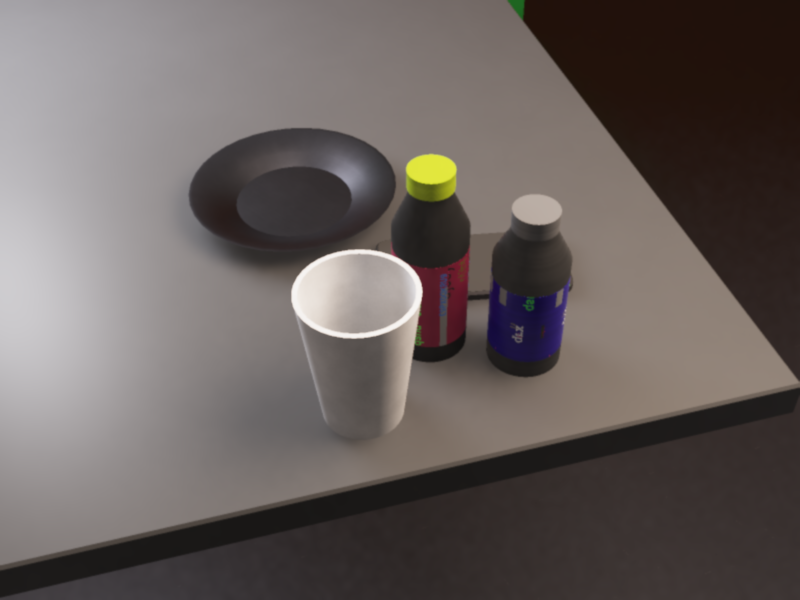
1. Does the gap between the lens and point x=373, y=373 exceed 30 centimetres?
Yes.
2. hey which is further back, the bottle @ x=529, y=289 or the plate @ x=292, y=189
The plate.
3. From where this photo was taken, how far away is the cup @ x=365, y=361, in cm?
~57.5 centimetres.
